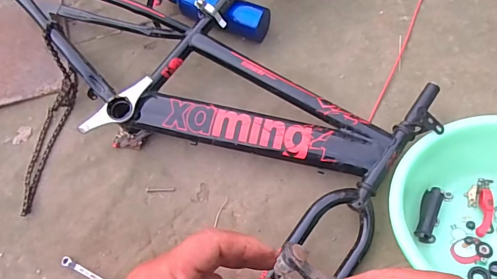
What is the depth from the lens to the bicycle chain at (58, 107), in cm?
76.4
